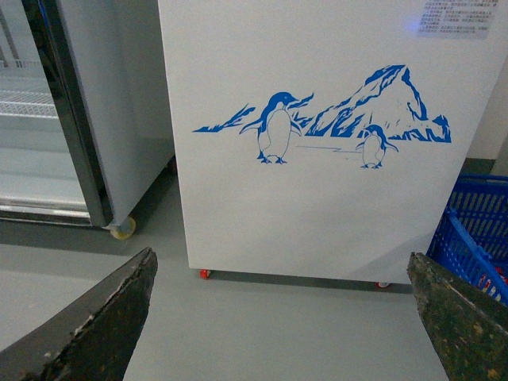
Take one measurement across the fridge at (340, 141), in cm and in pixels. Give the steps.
Real size ≈ 50.3 cm
Edge pixels: (175, 141), (471, 141)
Apparent size = 471 - 175 = 296 px
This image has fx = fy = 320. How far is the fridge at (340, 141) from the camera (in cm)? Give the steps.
Distance = focal length × real size / apparent size = 320 × 50.3 / 296 = 54.4 cm
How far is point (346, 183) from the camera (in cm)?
58.9
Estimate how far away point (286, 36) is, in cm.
48.0
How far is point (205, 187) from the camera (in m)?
0.617
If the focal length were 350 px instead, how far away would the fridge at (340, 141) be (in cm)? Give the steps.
Distance = focal length × real size / apparent size = 350 × 50.3 / 296 = 59.5 cm
